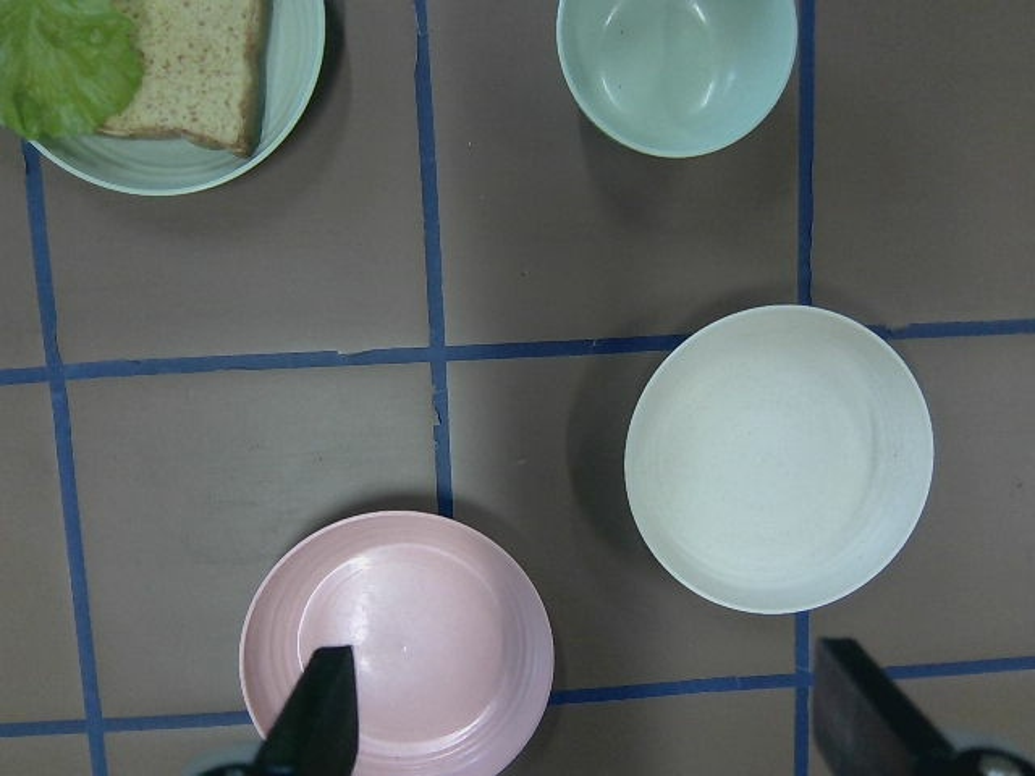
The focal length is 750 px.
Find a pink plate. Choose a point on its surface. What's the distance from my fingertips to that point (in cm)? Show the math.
Where the fingertips would meet: pixel (579, 659), depth ≈ 16.0 cm
Pink plate: pixel (440, 615), depth ≈ 51.1 cm
Ahead = object depth - fingertip depth = 51.1 - 16.0 = 35.1 cm
Right of the fingertips ≈ -6.9 cm
Down from the fingertips ≈ 9.8 cm
Total distance = √(ahead² + right² + down²) = √(35.1² + (-6.9)² + 9.8²) = 37.1 cm
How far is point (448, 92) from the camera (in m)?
0.473
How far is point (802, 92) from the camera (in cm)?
48.3
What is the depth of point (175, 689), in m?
0.510
